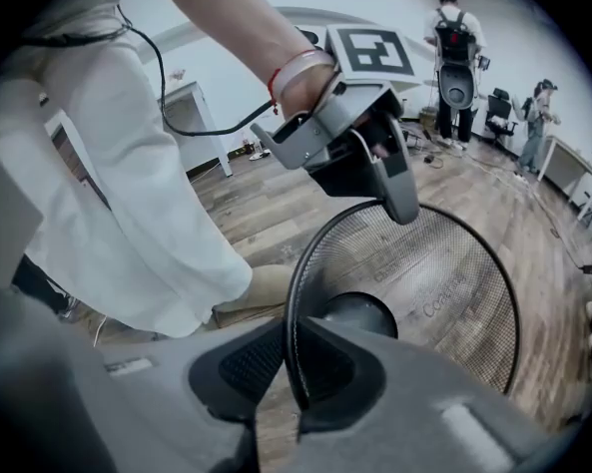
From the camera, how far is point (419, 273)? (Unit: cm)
36.2 centimetres
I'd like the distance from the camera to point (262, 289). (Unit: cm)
36.0 centimetres
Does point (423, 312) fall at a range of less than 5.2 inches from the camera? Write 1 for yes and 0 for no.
0
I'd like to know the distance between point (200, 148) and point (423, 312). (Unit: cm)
201.3 centimetres
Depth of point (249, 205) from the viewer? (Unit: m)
0.775 metres
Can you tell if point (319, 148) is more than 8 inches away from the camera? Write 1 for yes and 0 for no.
0
